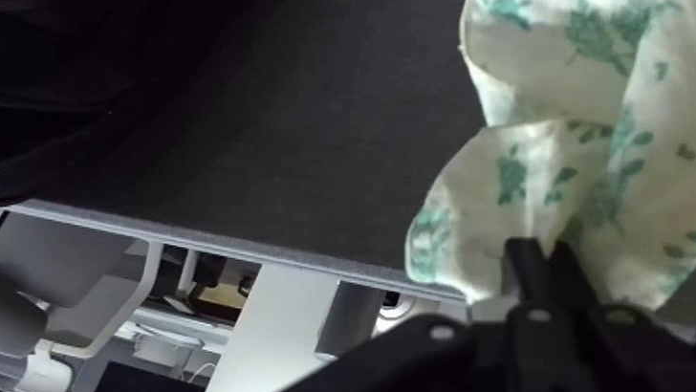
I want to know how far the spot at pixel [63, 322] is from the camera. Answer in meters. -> The depth is 2.946 meters.
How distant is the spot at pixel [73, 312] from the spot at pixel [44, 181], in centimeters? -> Roughly 258.8 centimeters in a straight line.
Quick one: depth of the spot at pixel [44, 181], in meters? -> Around 0.575 meters.
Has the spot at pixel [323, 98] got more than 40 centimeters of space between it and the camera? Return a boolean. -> true
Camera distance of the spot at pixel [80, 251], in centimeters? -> 229.6 centimeters, roughly.
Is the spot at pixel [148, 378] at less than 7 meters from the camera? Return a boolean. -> true
